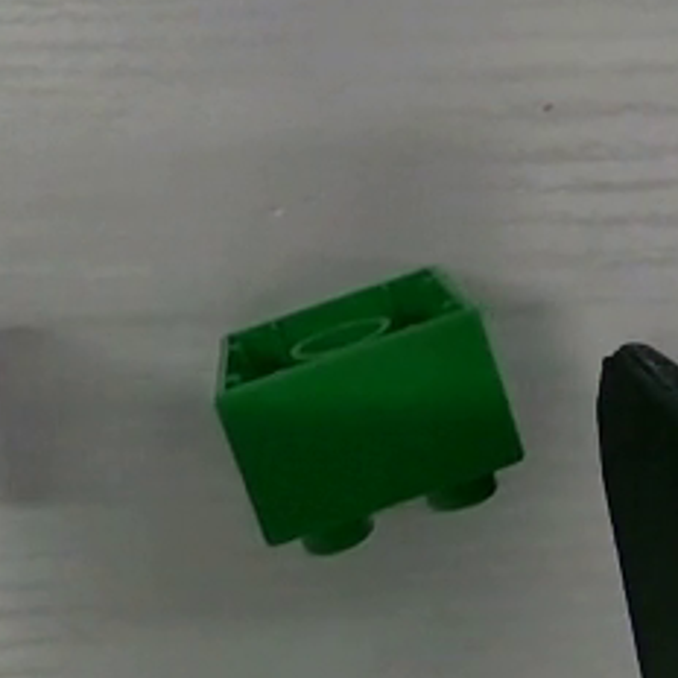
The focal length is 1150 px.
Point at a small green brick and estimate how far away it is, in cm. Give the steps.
Position in the image: (369, 407)
Endpoints: (235, 459), (497, 368)
Size in the image = √((497 − 235)² + (459 − 368)²) = 277 px
Physical size ≈ 3.1 cm
Distance from the camera = focal length × physical size / size in the image = 1150 × 3.1 / 277 = 12.9 cm
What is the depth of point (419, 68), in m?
0.151
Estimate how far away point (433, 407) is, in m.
0.128
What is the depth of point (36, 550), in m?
0.156
